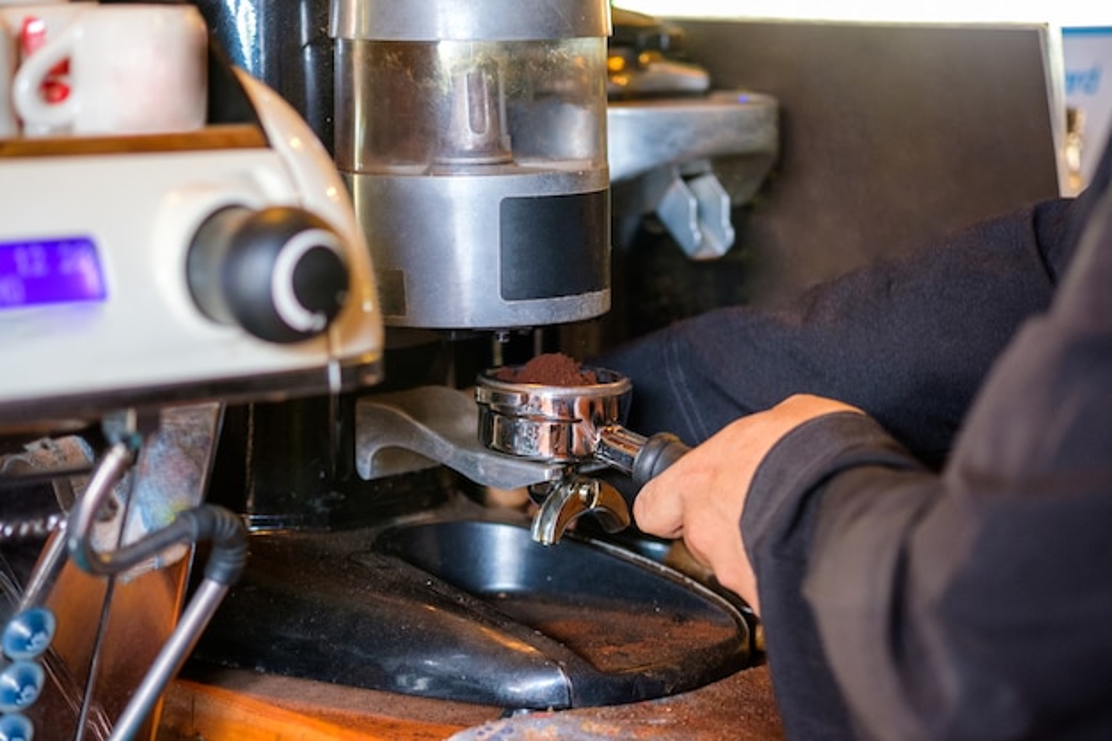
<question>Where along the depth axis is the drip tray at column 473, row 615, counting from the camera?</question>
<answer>About 1183 millimetres</answer>
